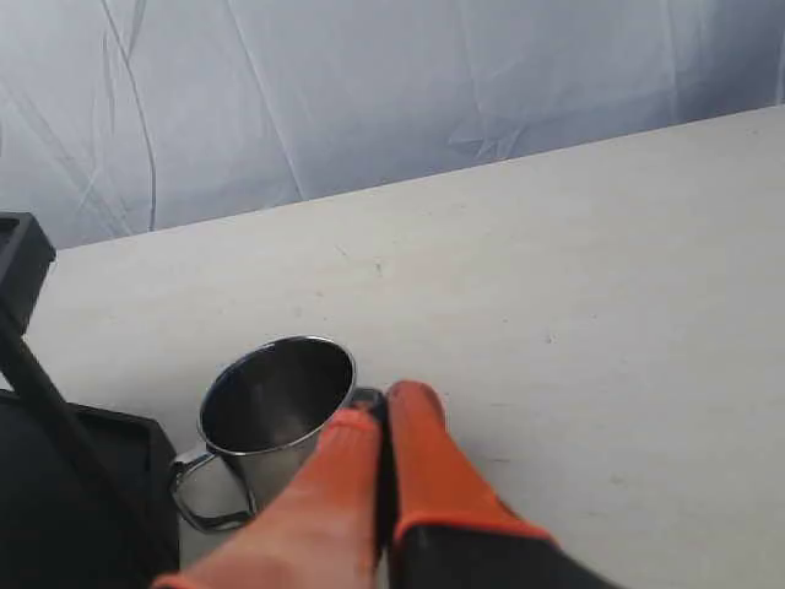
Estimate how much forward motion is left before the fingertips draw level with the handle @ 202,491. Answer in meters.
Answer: 0.21 meters
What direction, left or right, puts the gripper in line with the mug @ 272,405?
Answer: left
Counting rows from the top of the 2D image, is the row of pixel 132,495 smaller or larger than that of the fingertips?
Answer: larger
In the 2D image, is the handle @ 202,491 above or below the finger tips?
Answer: below
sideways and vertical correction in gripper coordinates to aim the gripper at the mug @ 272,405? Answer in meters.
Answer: left by 0.07 meters, then down by 0.13 meters
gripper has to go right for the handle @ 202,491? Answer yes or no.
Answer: no
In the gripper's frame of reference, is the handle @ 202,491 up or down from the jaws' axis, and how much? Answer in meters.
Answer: down by 0.19 meters
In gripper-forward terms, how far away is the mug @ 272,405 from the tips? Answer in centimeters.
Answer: 21 centimeters
